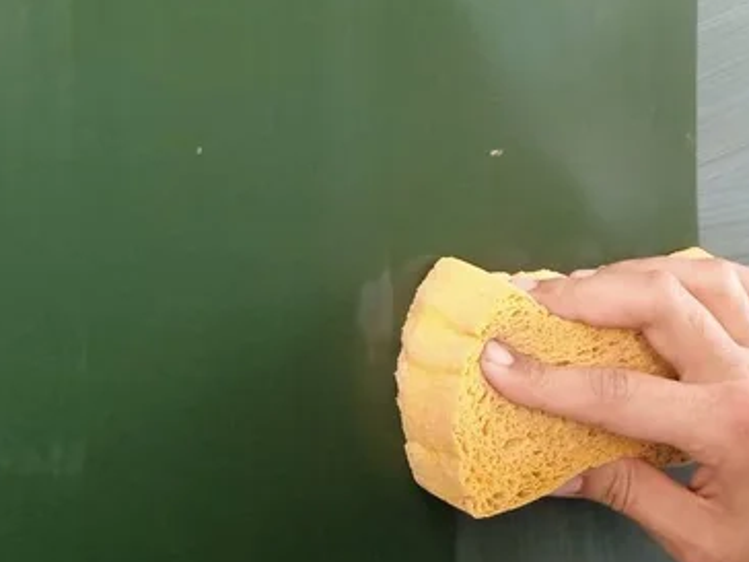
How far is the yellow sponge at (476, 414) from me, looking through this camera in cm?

68.5

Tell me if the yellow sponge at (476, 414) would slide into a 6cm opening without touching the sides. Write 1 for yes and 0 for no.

0

